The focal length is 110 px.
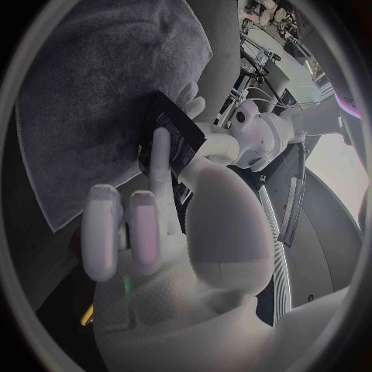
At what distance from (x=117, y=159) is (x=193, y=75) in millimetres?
222

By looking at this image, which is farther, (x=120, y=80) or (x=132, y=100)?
(x=132, y=100)

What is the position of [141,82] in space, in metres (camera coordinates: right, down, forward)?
(-0.061, -0.121, 0.116)

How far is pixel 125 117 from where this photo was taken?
132 mm

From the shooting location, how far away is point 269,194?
2.031 meters

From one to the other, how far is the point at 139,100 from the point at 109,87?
0.185ft

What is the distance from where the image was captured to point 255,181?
8.106 ft

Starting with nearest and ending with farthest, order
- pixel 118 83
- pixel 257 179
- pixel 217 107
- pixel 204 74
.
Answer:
pixel 118 83 < pixel 204 74 < pixel 217 107 < pixel 257 179

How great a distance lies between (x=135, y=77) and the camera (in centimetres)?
10.4

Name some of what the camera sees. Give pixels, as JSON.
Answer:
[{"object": "black packet", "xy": [173, 135]}]

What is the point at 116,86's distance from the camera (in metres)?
0.091

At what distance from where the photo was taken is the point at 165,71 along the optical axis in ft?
0.439

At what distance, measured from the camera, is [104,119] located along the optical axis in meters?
0.102

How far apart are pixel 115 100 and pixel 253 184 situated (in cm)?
312.9

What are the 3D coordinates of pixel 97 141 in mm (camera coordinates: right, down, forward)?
(-120, -50, 110)

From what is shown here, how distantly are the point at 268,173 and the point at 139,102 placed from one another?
10.957 feet

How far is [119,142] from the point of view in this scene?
0.147m

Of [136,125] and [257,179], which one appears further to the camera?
[257,179]
